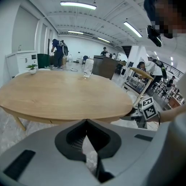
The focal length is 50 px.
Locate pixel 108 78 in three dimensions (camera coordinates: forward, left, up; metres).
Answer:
(1.601, -0.469, 0.451)

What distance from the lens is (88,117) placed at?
0.537 feet

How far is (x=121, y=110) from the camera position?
22.7 centimetres

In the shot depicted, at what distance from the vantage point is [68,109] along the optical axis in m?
0.165

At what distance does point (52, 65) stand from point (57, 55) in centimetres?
78.7

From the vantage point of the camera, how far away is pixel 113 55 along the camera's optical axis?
4.704 feet

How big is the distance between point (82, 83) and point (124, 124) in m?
0.820

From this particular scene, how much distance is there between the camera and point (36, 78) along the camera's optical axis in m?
0.265

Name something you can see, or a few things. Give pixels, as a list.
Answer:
- clear glass (88, 68)
- small plant (32, 67)

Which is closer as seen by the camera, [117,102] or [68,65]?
[117,102]

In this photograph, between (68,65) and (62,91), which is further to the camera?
(68,65)

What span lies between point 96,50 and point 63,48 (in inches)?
139.94

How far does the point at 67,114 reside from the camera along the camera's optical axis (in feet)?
0.493

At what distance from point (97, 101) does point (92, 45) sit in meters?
5.569

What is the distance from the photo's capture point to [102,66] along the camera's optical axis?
1.337 m

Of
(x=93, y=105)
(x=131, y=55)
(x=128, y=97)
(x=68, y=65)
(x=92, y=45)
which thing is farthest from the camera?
(x=92, y=45)

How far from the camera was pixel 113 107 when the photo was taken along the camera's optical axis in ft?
0.762

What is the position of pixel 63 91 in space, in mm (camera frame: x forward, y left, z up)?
(231, 139, 6)
